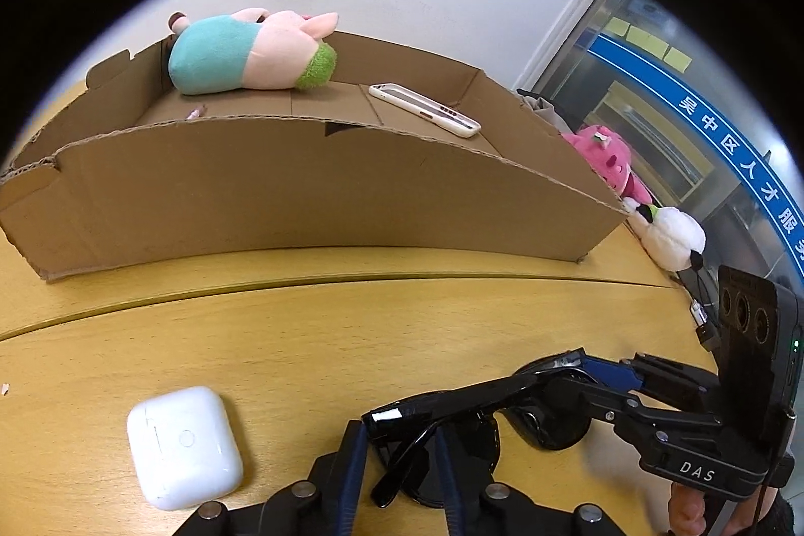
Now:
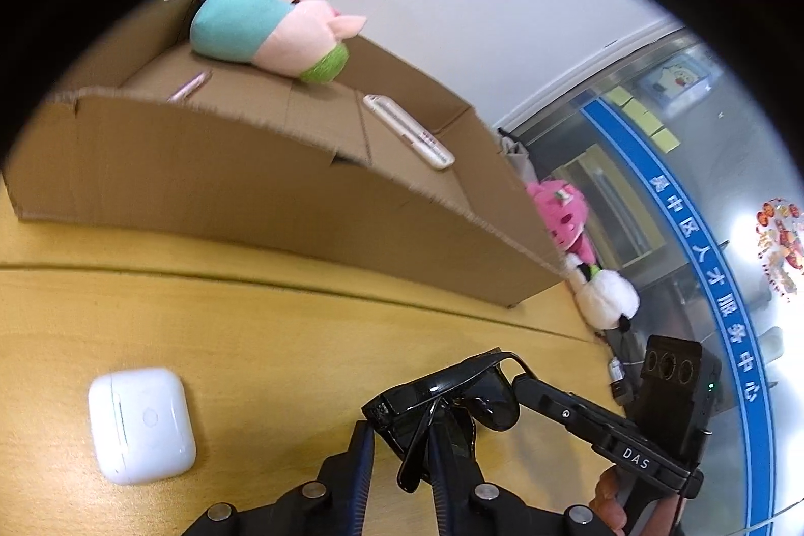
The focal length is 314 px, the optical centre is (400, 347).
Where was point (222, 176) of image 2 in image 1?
[223, 183]
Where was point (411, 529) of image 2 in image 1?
hidden
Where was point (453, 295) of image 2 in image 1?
[515, 258]
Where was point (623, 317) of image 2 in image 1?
[694, 253]
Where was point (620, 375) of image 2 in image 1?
[703, 318]
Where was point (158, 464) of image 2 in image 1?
[201, 485]
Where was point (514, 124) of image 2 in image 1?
[531, 82]
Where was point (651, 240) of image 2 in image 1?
[699, 167]
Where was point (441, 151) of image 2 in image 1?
[464, 120]
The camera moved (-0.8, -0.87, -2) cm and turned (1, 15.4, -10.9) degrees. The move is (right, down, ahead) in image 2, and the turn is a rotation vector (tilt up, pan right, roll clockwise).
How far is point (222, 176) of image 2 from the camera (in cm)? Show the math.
Match in image 1: (223, 183)
Lens distortion: too large to triangulate
Depth ≈ 9.7 cm
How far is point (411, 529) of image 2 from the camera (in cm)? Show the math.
Match in image 1: hidden, so can't triangulate
Depth ≈ 15.7 cm
